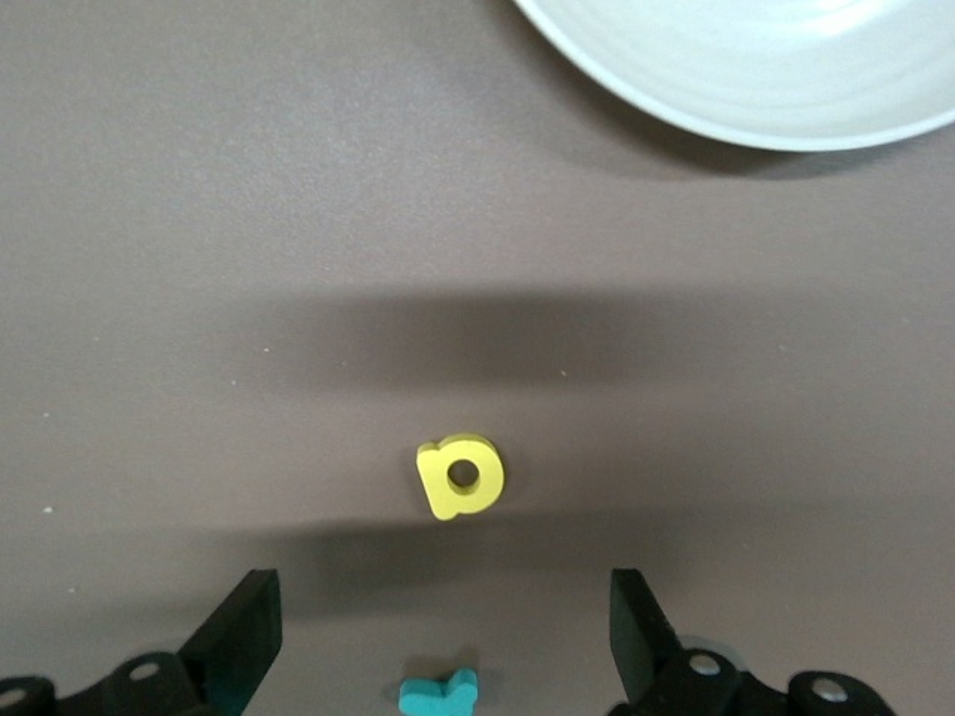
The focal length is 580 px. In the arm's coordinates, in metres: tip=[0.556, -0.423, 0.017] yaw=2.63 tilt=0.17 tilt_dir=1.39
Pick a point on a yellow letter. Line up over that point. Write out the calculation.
Yellow letter: pixel (449, 500)
Going straight down, the gripper lands at: (446, 532)
Error right in the image ≈ 0.001 m
Error up in the image ≈ 0.014 m
Image right, in the arm's axes = (cos(yaw), sin(yaw)) = (cos(2.63), sin(2.63)) = (-0.872, 0.490)
Image up, in the arm's axes = (-sin(yaw), cos(yaw)) = (-0.490, -0.872)
Move = error right × image right + error up × image up = 0.001 × (-0.872, 0.490) + 0.014 × (-0.490, -0.872) = (-0.008, -0.012) m
Goal = tip + move = (0.556, -0.423) + (-0.008, -0.012) = (0.548, -0.435) m
Distance to move = √((-0.008)² + (-0.012)²) = 0.014 m
Already lined up (within 0.02 m)? 0.014 < 0.02, so yes
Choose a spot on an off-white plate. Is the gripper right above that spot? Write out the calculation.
Off-white plate: pixel (800, 75)
Going straight down, the gripper lands at: (446, 532)
Error right in the image ≈ 0.104 m
Error up in the image ≈ 0.138 m
Image right, in the arm's axes = (cos(yaw), sin(yaw)) = (cos(2.63), sin(2.63)) = (-0.872, 0.490)
Image up, in the arm's axes = (-sin(yaw), cos(yaw)) = (-0.490, -0.872)
Move = error right × image right + error up × image up = 0.104 × (-0.872, 0.490) + 0.138 × (-0.490, -0.872) = (-0.158, -0.069) m
Goal = tip + move = (0.556, -0.423) + (-0.158, -0.069) = (0.398, -0.492) m
Distance to move = √((-0.158)² + (-0.069)²) = 0.172 m
Lined up (within 0.02 m)? 0.172 ≥ 0.02, so no
